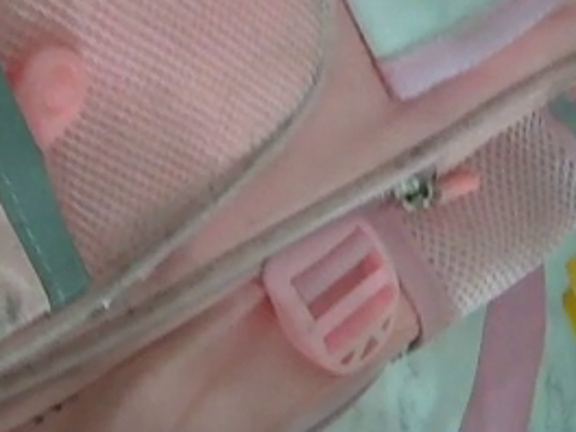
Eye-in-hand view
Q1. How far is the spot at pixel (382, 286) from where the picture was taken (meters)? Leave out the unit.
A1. 0.217

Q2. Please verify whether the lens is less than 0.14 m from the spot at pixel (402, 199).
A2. No

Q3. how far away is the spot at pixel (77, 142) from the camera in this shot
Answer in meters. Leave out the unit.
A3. 0.146

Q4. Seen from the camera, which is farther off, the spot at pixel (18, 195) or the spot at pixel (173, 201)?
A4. spot at pixel (173, 201)

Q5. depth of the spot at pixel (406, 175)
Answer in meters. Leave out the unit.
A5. 0.209

